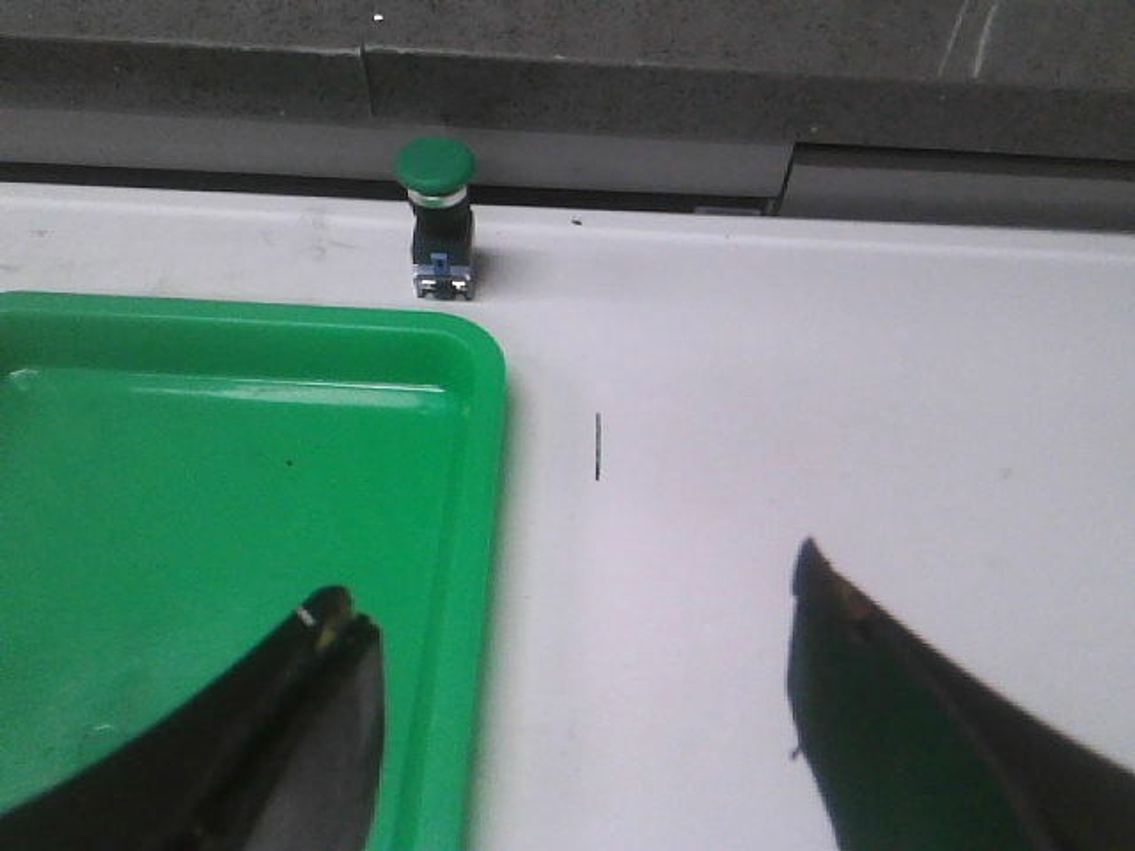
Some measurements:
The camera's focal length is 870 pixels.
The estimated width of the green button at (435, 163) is 3.6 centimeters.
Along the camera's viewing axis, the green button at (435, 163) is 40.5 centimeters out.
